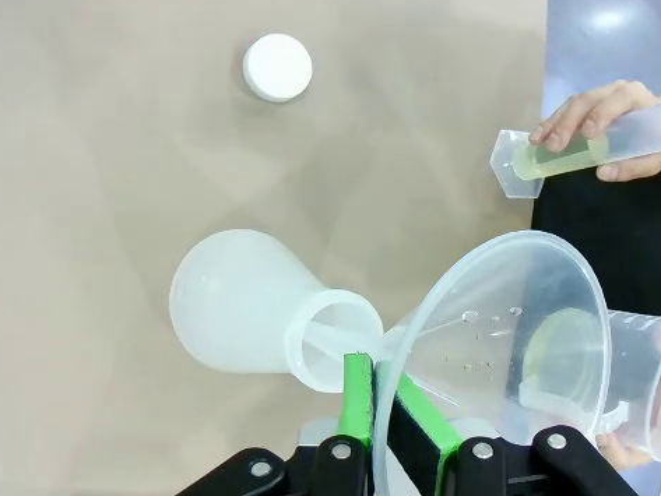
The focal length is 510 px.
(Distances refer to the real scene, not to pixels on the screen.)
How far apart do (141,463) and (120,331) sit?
10.1cm

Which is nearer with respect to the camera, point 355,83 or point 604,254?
point 355,83

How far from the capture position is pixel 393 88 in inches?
17.00

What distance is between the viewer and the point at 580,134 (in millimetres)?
339

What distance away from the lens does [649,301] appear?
1.393ft

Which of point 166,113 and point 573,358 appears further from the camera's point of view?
point 166,113

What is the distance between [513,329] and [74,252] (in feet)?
0.922

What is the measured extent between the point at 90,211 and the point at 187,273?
0.269ft

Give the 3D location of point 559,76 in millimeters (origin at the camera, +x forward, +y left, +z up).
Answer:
(1873, -942, 722)

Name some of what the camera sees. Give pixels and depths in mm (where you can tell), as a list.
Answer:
- clear funnel (502, 322)
- beaker (654, 375)
- small white round cap (278, 64): 370 mm
- frosted conical flask (242, 322): 267 mm

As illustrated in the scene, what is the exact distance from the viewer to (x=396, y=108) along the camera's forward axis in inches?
17.06

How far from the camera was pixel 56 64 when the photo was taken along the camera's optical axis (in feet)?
1.004

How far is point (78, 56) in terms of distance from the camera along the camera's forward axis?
0.313 metres

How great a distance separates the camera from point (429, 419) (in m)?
0.116

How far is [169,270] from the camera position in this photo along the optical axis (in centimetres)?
34.9

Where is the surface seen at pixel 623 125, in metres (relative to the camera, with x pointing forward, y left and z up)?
(0.310, -0.207, 0.089)

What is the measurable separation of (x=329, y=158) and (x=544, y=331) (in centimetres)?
25.8

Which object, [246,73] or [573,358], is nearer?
[573,358]
